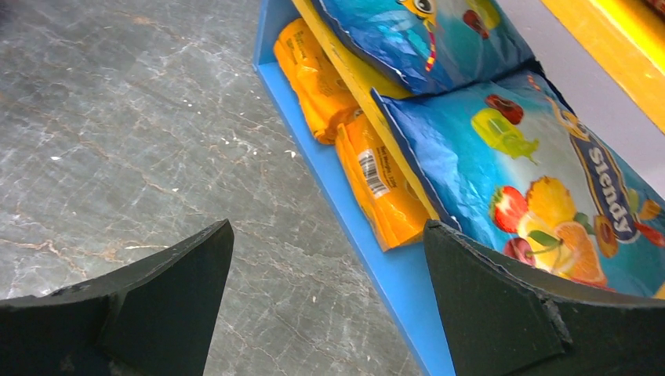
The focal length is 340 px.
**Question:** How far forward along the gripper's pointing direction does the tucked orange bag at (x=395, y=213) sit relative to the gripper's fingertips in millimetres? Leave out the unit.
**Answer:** 94

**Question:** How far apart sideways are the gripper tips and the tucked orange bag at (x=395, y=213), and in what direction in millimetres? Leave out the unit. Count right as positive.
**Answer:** 60

